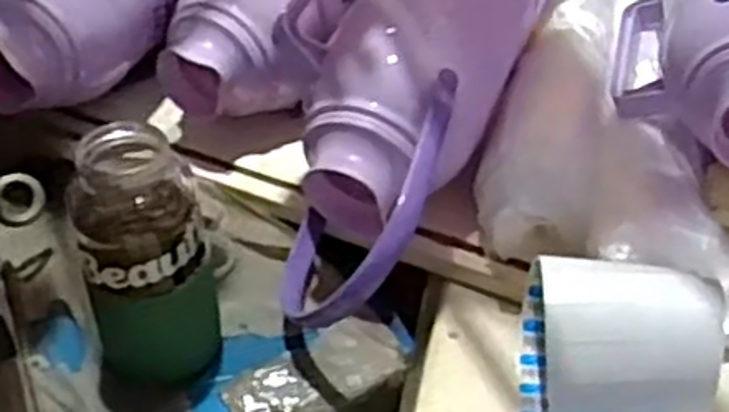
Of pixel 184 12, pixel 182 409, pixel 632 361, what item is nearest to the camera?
pixel 632 361

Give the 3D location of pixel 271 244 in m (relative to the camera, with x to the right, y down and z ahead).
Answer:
(-0.078, 0.032, 0.876)

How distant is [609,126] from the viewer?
86.1 centimetres

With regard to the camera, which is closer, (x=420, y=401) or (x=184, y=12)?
(x=420, y=401)

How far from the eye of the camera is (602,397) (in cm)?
68.5

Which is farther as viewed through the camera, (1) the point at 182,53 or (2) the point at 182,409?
(1) the point at 182,53

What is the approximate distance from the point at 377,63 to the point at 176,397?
0.29 m

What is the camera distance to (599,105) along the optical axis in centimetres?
87.1

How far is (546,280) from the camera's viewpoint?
27.27 inches

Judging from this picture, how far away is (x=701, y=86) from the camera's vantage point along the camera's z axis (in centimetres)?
77.8

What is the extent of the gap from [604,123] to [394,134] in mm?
218

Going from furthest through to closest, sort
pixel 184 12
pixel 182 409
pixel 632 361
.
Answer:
1. pixel 184 12
2. pixel 182 409
3. pixel 632 361

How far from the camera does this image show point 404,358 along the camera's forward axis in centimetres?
78.1

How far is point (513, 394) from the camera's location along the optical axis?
0.74m

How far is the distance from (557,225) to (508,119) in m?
0.11

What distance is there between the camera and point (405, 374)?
751 millimetres

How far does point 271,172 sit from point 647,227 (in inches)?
13.61

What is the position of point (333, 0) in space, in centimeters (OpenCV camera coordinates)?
(-2.8, -18.5, 91.2)

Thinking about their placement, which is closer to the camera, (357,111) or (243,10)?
(357,111)

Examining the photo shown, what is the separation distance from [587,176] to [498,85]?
0.364ft

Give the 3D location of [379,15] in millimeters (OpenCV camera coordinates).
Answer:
(12, -153, 808)

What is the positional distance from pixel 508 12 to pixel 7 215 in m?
0.44

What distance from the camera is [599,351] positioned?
671mm
